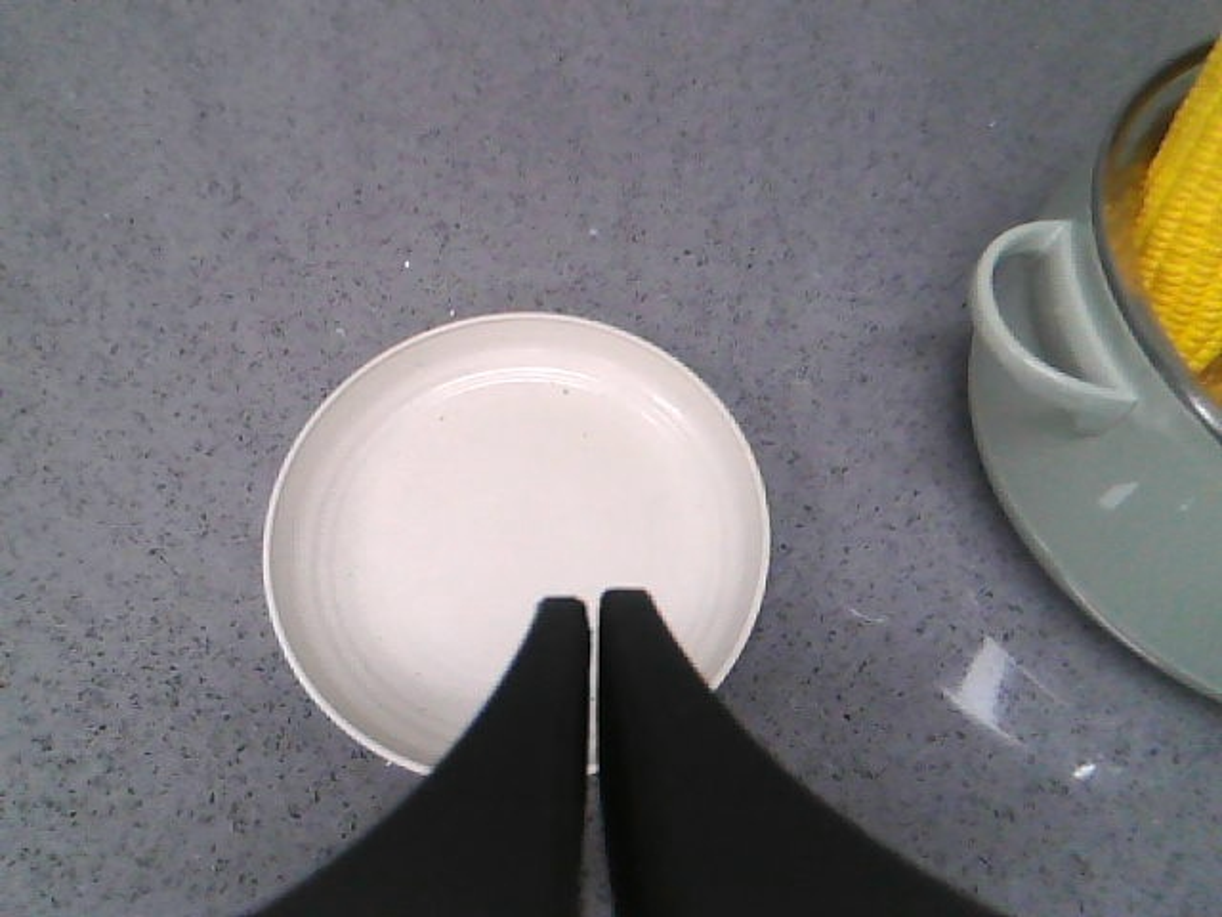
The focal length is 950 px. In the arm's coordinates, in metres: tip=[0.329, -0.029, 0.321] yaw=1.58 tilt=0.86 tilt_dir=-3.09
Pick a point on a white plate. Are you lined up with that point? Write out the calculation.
White plate: pixel (380, 514)
Going straight down, the gripper lands at: (595, 831)
Gap right in the picture: about -0.088 m
Gap up in the picture: about 0.117 m
Picture right, in the arm's axes = (cos(yaw), sin(yaw)) = (cos(1.58), sin(1.58)) = (-0.009, 1.000)
Picture up, in the arm's axes = (-sin(yaw), cos(yaw)) = (-1.000, -0.009)
Move = gap right * picture right + gap up * picture up = -0.088 * (-0.009, 1.000) + 0.117 * (-1.000, -0.009) = (-0.116, -0.089) m
New position = tip + move = (0.329, -0.029) + (-0.116, -0.089) = (0.213, -0.118) m
Length of the move = sqrt((-0.116)^2 + (-0.089)^2) = 0.146 m
Lined up (within 0.02 m)? 0.146 >= 0.02, so no
